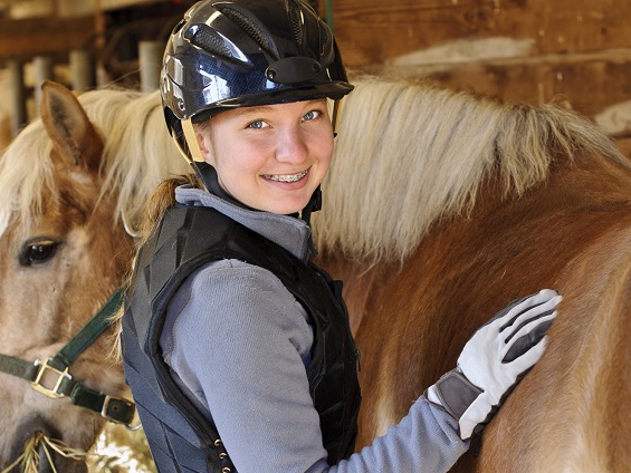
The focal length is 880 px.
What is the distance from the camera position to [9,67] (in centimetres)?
601

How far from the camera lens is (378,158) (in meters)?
1.97

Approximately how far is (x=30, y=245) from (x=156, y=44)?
6.73 feet

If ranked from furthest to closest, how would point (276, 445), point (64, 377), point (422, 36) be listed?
point (422, 36) → point (64, 377) → point (276, 445)

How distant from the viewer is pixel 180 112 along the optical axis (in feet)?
4.75

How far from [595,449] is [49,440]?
4.97 ft

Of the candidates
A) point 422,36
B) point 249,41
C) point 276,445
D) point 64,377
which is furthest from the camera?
point 422,36

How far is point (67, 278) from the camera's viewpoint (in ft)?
6.97

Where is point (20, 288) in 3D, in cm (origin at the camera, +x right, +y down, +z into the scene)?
(-72, 13, 213)

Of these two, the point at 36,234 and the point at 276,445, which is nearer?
the point at 276,445

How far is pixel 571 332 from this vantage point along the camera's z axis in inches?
45.1

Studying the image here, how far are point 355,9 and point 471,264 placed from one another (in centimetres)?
130

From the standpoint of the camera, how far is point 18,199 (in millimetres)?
2152

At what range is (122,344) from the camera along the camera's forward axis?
141 centimetres

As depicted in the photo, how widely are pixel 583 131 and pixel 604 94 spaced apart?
3.33ft

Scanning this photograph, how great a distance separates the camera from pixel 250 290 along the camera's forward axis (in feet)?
3.94

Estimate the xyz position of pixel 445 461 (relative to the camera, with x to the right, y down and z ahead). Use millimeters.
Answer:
(179, 311, 1215)

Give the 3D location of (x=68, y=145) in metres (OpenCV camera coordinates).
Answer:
(-0.60, -0.22, 2.13)

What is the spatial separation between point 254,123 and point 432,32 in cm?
150

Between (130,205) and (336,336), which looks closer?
(336,336)

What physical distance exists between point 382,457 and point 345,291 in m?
0.84

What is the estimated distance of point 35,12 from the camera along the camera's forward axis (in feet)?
27.2

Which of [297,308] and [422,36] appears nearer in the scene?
[297,308]
